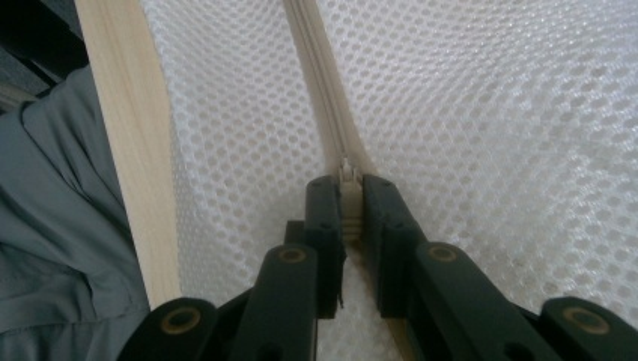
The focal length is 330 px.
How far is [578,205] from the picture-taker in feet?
0.359

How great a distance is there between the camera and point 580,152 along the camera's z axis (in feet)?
0.364

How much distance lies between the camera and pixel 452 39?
0.426 feet

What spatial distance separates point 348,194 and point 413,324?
37 millimetres

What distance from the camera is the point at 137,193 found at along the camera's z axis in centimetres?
14.7

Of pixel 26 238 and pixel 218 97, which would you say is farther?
pixel 26 238

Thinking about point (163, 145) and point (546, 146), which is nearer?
point (546, 146)

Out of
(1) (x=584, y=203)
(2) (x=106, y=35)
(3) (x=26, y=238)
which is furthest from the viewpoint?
(3) (x=26, y=238)

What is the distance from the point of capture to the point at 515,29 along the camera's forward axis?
0.127 meters

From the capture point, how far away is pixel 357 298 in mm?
91

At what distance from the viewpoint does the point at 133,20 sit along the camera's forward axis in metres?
0.153

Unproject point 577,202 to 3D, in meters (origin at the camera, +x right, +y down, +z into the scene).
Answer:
(0.087, 0.008, 0.110)

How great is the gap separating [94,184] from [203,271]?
15.2 centimetres

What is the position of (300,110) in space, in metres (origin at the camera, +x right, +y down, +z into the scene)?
(-0.006, -0.023, 0.107)

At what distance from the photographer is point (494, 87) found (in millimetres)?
122

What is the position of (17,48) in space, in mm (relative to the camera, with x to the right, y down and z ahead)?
(-309, -135, 334)

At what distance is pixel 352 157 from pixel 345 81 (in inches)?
1.45

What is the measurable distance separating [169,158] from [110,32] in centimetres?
7.0

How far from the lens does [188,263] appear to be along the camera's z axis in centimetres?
11.8

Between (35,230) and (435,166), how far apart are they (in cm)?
23.9

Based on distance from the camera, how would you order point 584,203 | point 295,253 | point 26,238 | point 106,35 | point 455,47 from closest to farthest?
point 295,253, point 584,203, point 455,47, point 106,35, point 26,238

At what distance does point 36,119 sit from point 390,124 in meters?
0.246

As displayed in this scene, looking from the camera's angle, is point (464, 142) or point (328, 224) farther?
point (464, 142)
